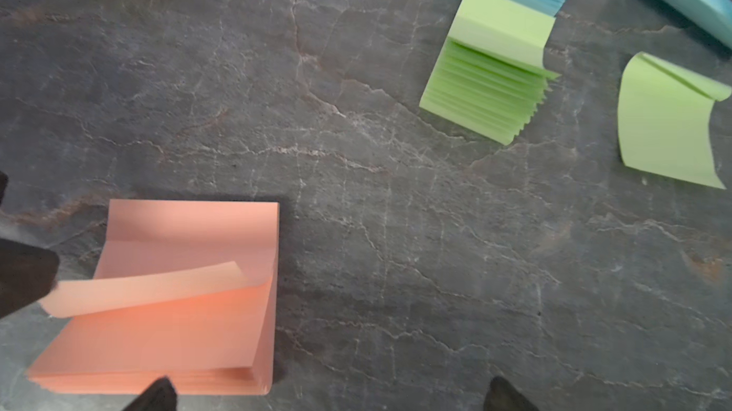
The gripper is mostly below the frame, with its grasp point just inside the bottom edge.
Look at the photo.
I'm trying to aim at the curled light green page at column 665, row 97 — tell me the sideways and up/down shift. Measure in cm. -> 18.7 centimetres right, 4.8 centimetres up
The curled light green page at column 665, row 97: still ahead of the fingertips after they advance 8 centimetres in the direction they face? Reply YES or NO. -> YES
